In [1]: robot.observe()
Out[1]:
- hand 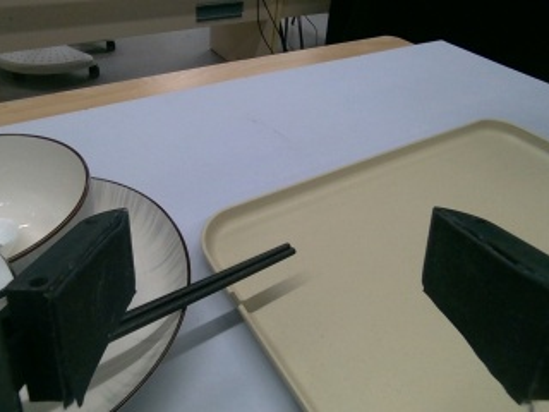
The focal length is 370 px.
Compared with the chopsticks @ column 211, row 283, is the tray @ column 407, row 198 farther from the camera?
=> Yep.
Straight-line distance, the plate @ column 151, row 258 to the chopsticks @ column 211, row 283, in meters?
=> 0.060 m.
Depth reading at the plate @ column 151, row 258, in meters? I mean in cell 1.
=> 0.229 m.
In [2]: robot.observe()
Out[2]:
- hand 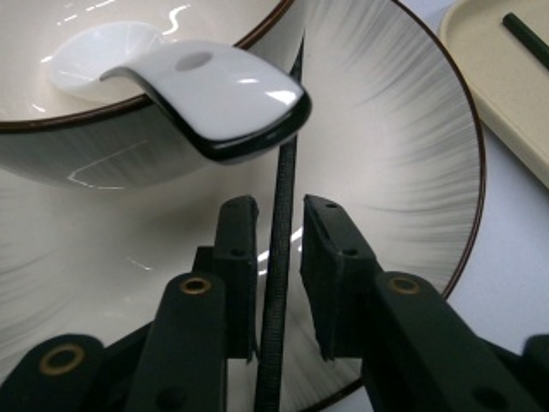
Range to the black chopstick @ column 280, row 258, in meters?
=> 0.083 m.
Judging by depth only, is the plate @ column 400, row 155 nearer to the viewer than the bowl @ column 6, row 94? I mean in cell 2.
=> Nope.
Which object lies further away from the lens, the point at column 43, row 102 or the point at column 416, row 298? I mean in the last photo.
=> The point at column 43, row 102.
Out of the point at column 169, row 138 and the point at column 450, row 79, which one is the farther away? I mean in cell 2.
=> The point at column 450, row 79.
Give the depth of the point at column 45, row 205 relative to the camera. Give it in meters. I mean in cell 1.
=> 0.214 m.
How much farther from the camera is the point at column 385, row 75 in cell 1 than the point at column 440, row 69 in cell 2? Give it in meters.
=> 0.397 m.
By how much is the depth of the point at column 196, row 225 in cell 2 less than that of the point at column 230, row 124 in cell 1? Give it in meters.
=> 0.253 m.
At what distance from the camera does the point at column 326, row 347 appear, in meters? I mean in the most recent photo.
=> 0.079 m.
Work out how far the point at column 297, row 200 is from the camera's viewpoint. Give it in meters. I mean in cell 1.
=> 0.300 m.
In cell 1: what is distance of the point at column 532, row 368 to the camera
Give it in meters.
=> 0.070 m.
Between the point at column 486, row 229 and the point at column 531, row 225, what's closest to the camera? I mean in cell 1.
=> The point at column 486, row 229.
